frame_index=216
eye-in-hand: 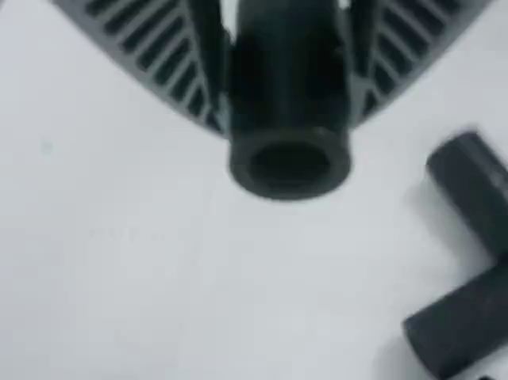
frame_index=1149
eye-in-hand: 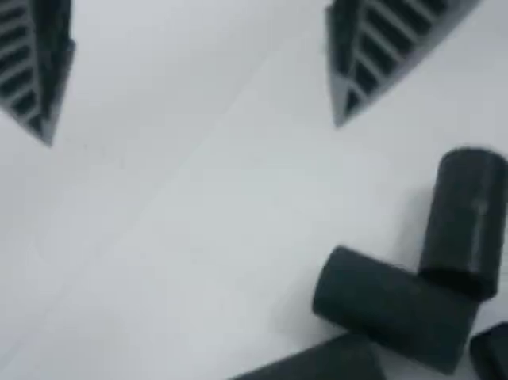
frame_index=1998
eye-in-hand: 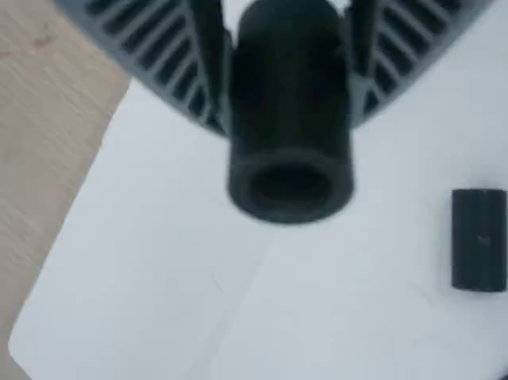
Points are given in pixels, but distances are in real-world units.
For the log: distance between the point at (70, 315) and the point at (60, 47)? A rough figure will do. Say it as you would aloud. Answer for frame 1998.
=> Nineteen centimetres
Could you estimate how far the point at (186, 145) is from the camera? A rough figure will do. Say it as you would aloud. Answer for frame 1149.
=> Nineteen centimetres
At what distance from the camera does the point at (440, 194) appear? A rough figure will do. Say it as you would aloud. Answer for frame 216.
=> Twenty-two centimetres
